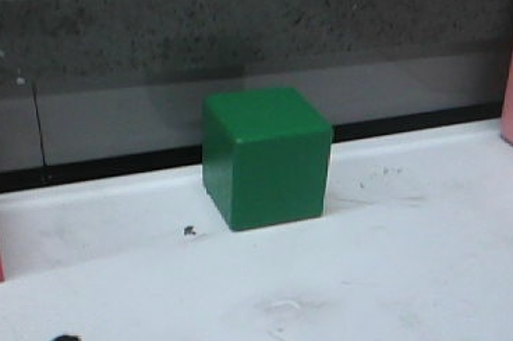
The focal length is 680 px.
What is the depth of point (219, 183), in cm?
33.0
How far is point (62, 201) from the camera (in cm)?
34.1
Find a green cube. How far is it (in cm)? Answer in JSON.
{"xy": [268, 139], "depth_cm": 30.5}
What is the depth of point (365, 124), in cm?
41.5
